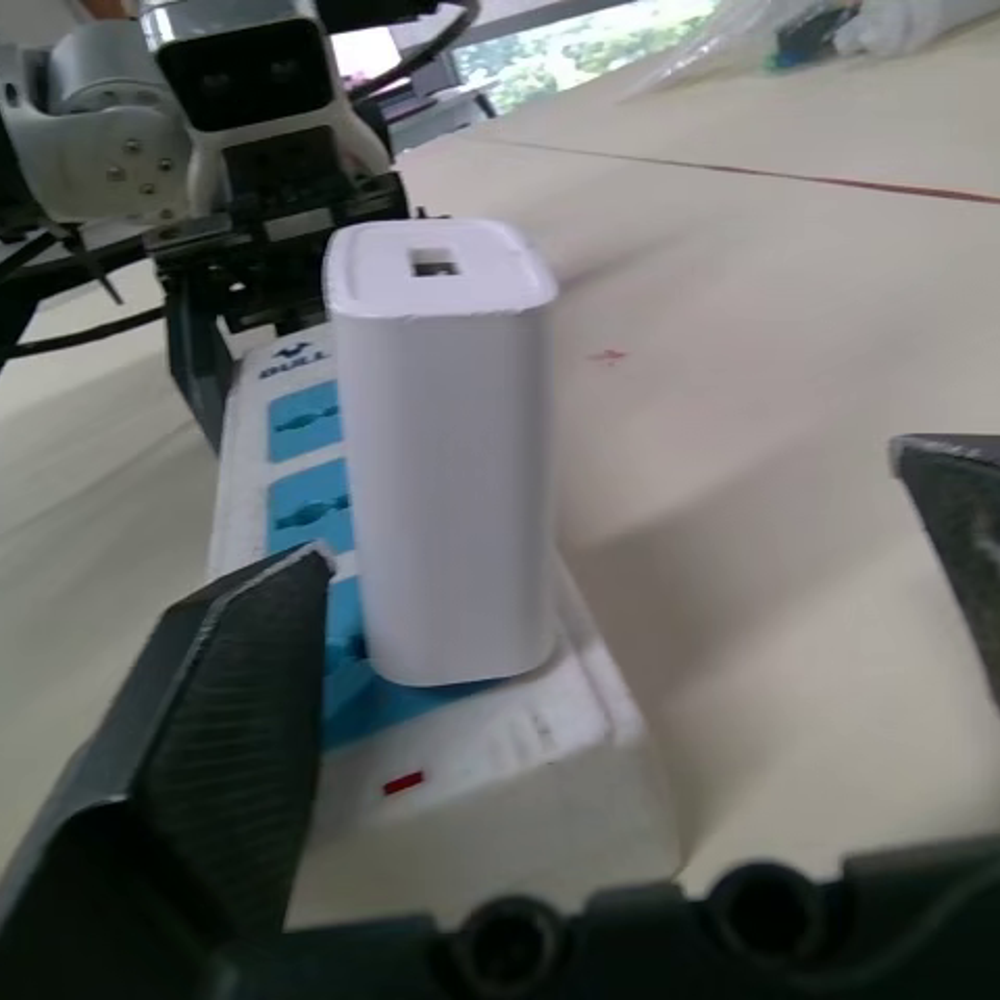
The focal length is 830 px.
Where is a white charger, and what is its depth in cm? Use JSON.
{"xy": [438, 303], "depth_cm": 7.9}
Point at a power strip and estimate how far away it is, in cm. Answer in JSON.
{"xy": [469, 792], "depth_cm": 8.6}
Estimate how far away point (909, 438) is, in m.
0.101
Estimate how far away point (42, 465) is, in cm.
32.2
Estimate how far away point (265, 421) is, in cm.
17.9
